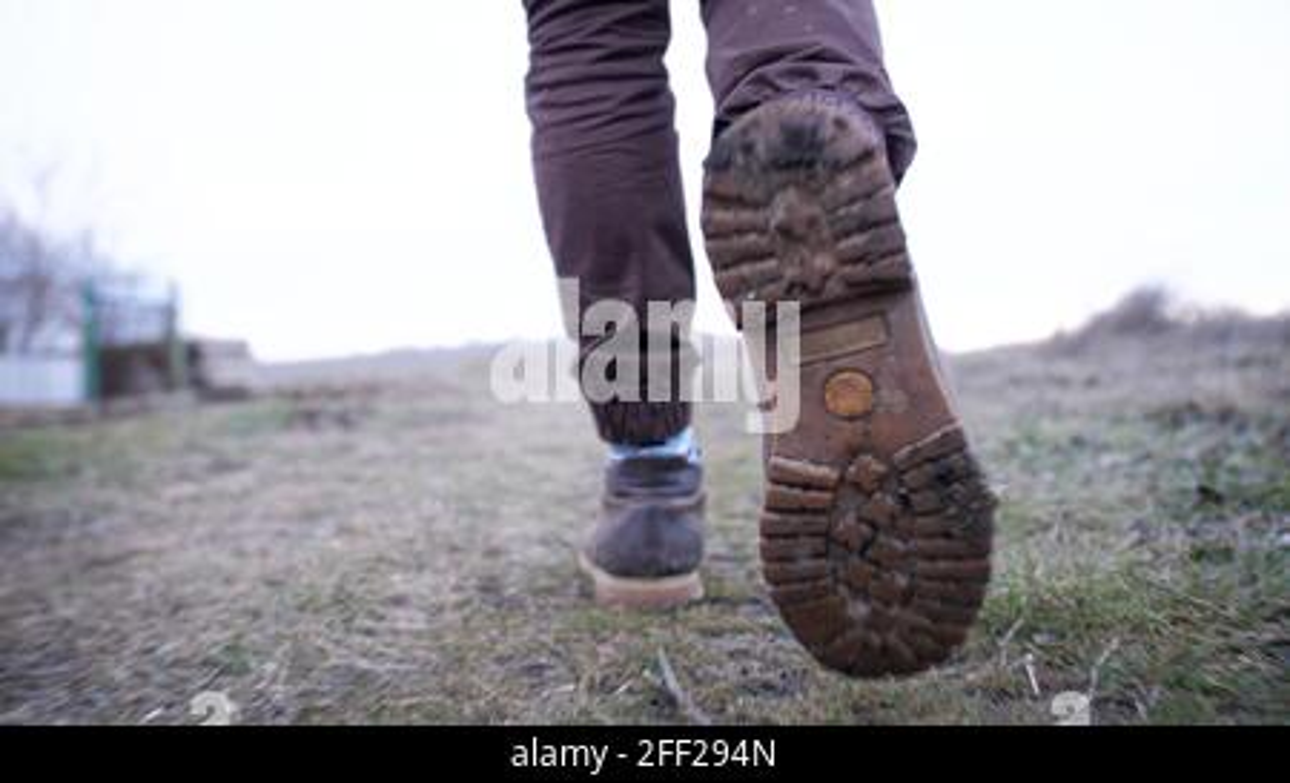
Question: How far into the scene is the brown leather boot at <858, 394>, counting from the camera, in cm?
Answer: 67.9

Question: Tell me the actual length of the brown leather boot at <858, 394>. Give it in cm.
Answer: 28.0

